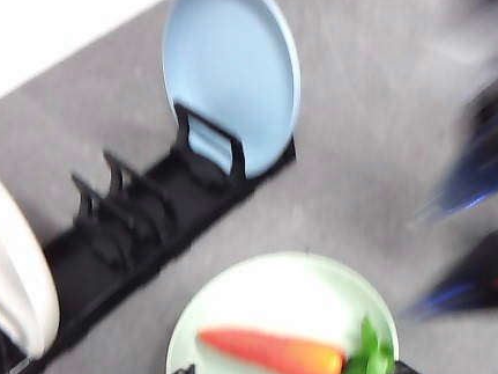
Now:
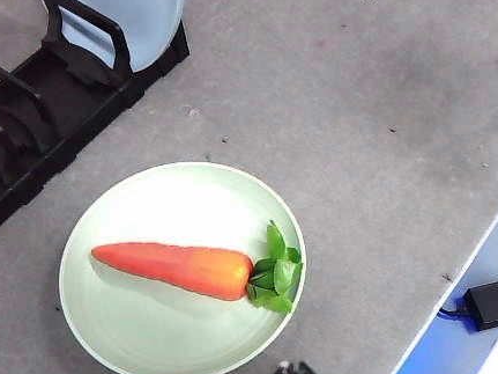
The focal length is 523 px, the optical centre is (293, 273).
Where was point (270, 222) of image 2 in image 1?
[365, 317]
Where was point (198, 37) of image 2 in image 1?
[305, 144]
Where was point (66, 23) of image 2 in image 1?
[192, 134]
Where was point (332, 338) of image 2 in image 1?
out of view
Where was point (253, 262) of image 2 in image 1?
[346, 355]
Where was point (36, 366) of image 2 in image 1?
out of view
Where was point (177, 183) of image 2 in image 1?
[278, 274]
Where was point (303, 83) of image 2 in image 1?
[400, 186]
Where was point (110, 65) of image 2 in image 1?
[227, 170]
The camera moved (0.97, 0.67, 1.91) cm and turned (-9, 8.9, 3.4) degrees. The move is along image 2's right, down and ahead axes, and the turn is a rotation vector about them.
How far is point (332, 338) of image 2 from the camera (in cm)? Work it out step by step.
Match in image 1: out of view, so can't triangulate
Estimated depth ≈ 42.7 cm
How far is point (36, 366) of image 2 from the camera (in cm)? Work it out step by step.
Match in image 1: out of view, so can't triangulate
Estimated depth ≈ 43.3 cm
